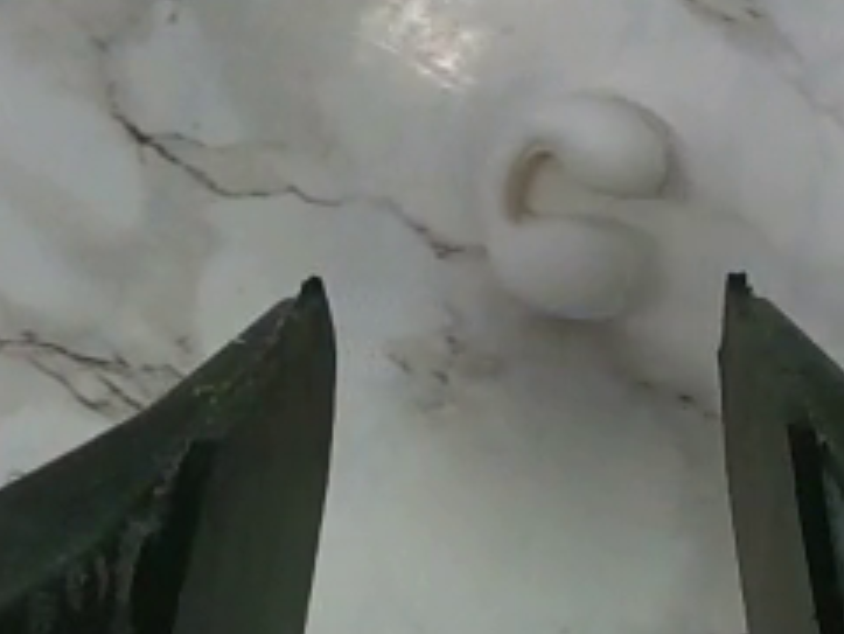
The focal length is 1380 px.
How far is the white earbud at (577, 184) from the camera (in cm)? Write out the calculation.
True size ≈ 3.1 cm
Opposite edges: (546, 313), (600, 95)
Apparent size = √((600 - 546)² + (313 - 95)²) = 225 px
Distance from the camera = focal length · true size / apparent size = 1380 · 3.1 / 225 = 19.0 cm
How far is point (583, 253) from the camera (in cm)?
18.2
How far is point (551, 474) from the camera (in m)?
0.192
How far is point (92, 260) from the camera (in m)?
0.193
